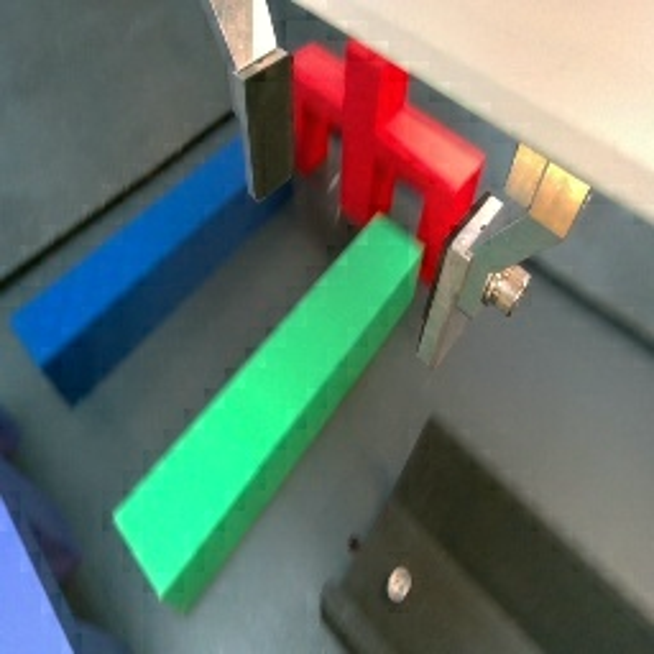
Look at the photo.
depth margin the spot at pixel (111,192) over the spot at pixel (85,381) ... 0.08 m.
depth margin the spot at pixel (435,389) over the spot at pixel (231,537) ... 0.05 m.
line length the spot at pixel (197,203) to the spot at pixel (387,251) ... 0.13 m.
